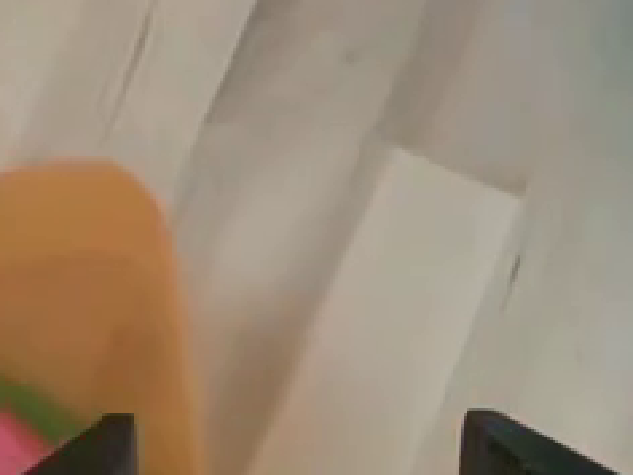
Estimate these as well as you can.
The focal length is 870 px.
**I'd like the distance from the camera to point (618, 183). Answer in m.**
~0.260 meters.

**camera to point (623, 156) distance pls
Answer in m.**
~0.262 meters.

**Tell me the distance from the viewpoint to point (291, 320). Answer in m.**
~0.243 meters.

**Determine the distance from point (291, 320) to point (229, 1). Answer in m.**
~0.093 meters.

